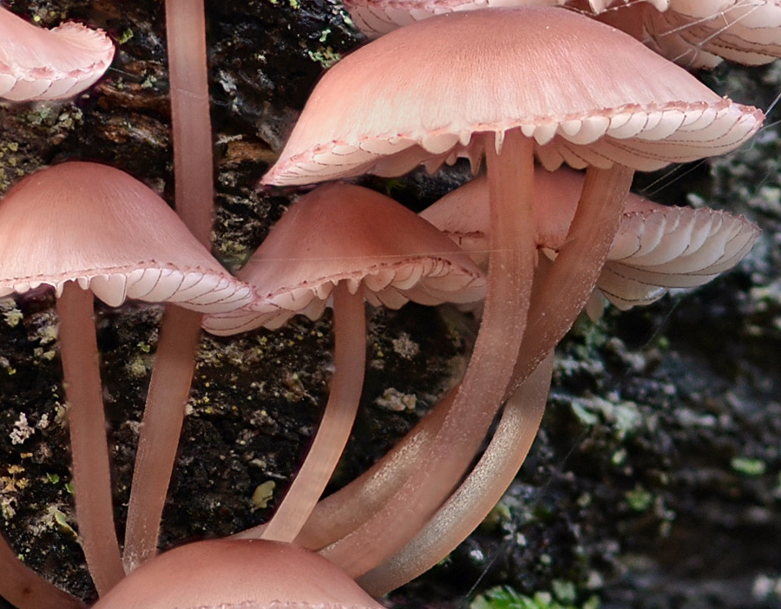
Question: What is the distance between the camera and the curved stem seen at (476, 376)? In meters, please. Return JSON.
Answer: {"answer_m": 0.074}

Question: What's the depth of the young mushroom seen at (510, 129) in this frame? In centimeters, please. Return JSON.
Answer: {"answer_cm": 6.9}

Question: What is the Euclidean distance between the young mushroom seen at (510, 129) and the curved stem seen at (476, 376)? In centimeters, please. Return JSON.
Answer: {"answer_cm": 1.5}

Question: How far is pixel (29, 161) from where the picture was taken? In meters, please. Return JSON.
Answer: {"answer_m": 0.086}

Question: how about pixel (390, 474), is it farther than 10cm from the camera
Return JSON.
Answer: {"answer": false}

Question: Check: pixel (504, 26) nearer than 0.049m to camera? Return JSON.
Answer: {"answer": false}

